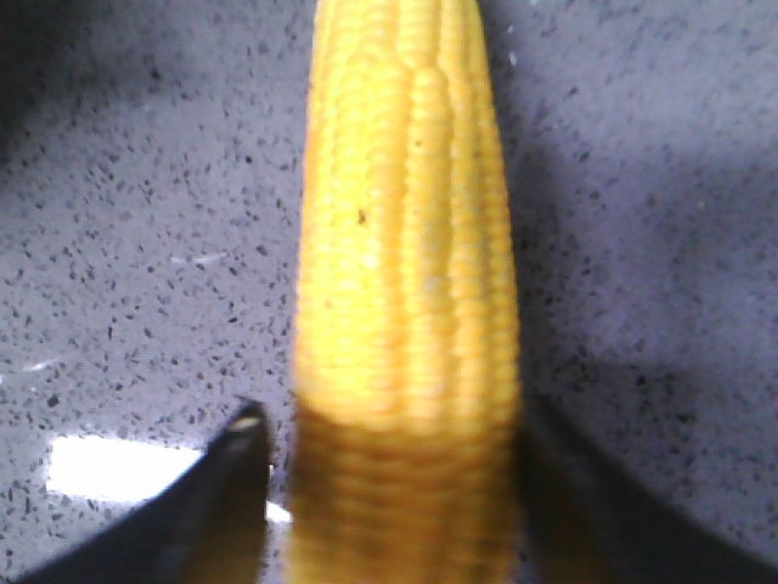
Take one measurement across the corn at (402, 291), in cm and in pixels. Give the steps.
Real size ≈ 4.8 cm
Opposite edges: (297, 289), (516, 295)
Size in pixels = √((516 − 297)² + (295 − 289)²) = 219 px
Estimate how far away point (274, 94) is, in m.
0.179
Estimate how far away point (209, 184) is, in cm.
17.6
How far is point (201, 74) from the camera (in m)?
0.182
